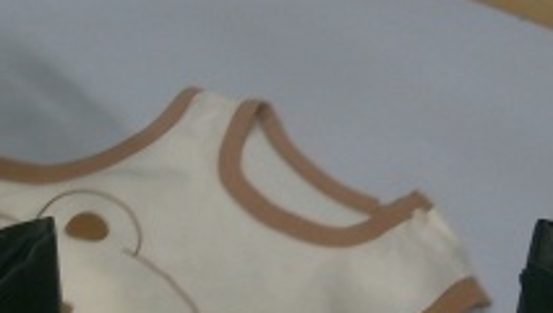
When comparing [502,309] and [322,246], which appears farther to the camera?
[322,246]

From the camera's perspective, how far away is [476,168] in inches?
12.67

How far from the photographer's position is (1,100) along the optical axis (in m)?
0.380

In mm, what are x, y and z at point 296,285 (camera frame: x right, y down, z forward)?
(9, 61, 263)

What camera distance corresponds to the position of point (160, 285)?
0.864 feet

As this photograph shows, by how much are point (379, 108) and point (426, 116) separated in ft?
0.093

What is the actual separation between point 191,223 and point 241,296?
0.176ft

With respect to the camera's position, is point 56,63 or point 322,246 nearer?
point 322,246

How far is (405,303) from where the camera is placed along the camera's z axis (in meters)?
0.254

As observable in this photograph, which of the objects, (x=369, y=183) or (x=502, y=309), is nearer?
(x=502, y=309)

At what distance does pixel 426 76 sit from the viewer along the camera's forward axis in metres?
0.388

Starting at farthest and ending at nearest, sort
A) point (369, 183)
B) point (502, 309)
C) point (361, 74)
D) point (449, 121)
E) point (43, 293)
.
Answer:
point (361, 74) > point (449, 121) > point (369, 183) > point (502, 309) > point (43, 293)

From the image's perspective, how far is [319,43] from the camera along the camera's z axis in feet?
1.387

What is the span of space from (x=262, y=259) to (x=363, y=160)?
0.298 ft

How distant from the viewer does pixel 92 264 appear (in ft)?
0.893

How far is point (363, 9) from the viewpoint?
457 millimetres

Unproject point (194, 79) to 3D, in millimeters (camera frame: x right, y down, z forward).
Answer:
(-57, -52, 392)

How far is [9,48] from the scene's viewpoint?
1.417 ft

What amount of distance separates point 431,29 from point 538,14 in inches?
4.63

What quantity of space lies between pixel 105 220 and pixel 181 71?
0.467 ft

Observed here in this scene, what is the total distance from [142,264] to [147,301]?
0.022 meters

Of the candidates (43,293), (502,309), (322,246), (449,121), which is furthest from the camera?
(449,121)

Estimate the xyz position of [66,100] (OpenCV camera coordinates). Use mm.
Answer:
(-142, -38, 378)
